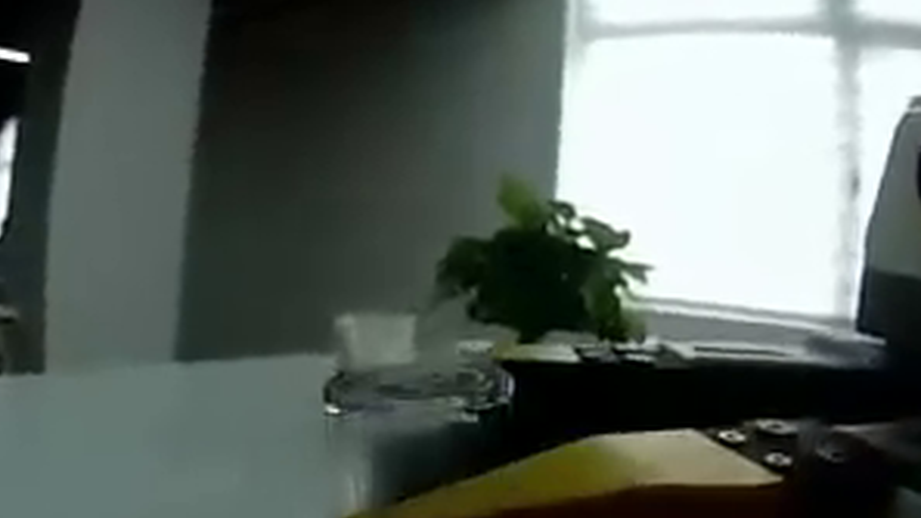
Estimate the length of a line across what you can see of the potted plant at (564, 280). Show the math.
Real size ≈ 28.9 cm
Edges: (464, 236), (623, 306)
Size in the image = sqrt((623 - 464)^2 + (306 - 236)^2) = 174 px
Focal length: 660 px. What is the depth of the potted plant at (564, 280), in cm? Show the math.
Distance = focal length * real size / size in the image = 660 * 28.9 / 174 = 109.6 cm
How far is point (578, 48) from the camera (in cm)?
251.0
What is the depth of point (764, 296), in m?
2.191
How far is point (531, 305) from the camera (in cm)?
103.5
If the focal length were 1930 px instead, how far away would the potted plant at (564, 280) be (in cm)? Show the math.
Distance = focal length * real size / size in the image = 1930 * 28.9 / 174 = 320.6 cm
